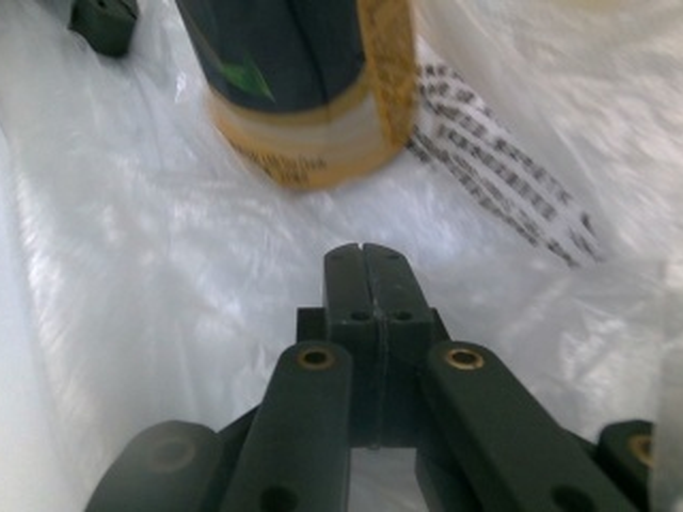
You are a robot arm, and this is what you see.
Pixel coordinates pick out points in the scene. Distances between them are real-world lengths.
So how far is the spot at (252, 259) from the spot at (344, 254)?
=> ~0.034 m
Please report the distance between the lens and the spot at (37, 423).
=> ~0.114 m
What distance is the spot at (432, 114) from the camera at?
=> ~0.140 m
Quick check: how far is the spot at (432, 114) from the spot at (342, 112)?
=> ~0.038 m
